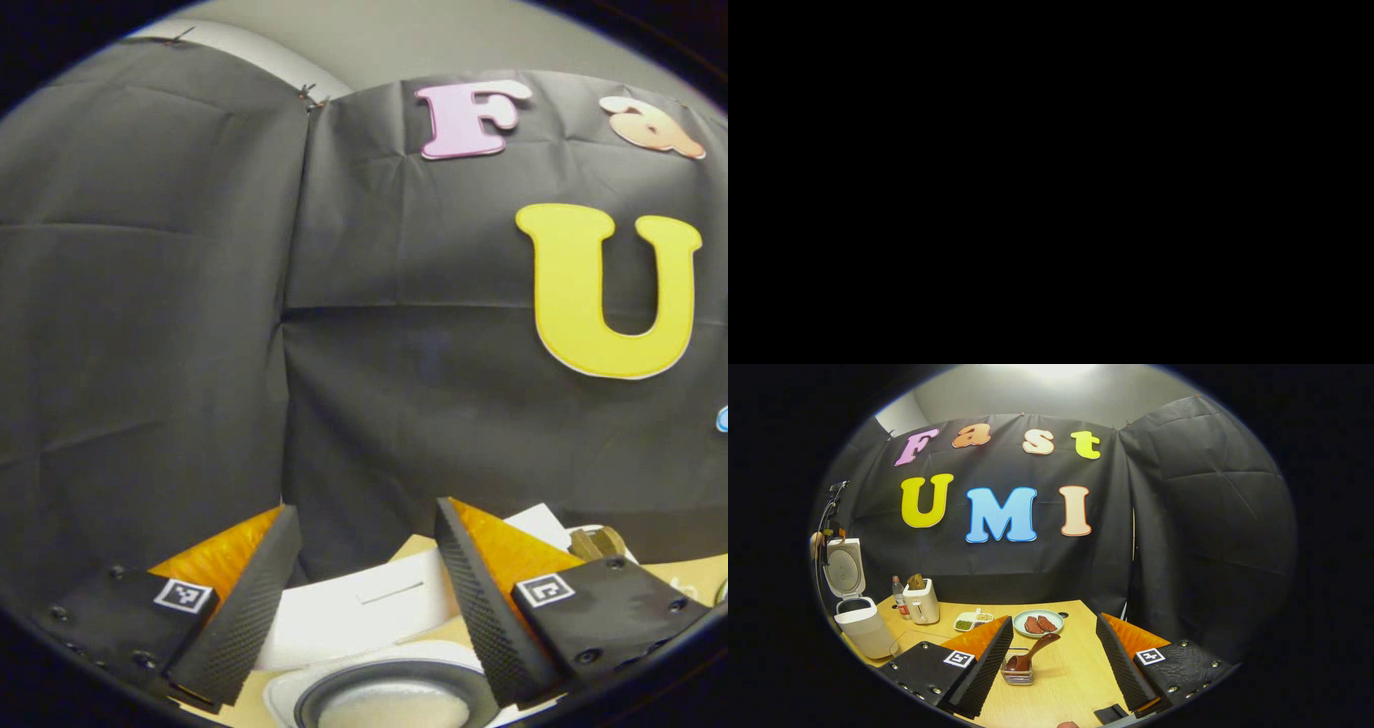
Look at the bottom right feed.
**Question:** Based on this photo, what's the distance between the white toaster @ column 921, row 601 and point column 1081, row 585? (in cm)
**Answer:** Somewhere around 80.9 centimeters.

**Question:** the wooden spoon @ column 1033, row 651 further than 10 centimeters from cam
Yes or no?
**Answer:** Yes

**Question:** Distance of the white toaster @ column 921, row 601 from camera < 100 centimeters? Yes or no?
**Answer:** Yes

